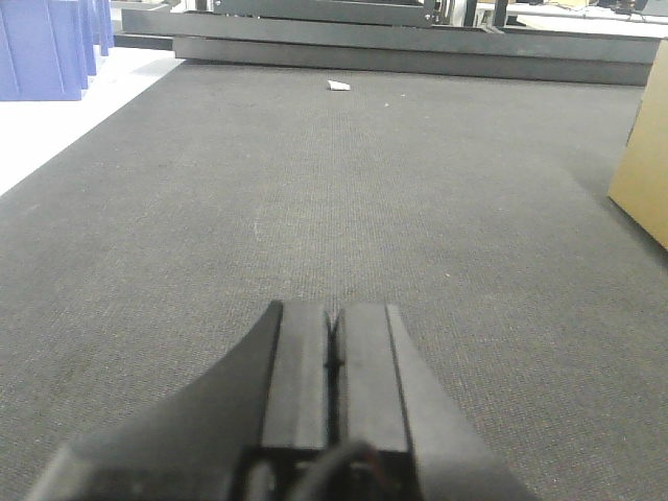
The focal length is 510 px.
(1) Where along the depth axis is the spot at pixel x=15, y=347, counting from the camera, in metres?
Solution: 0.28
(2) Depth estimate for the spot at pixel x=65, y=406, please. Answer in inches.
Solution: 10
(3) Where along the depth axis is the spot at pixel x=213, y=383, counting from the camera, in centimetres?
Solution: 8
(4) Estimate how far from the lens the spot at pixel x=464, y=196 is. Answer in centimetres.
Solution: 49
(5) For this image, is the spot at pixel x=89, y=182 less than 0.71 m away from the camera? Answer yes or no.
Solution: yes
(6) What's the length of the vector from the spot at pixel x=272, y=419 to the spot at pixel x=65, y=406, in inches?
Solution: 9
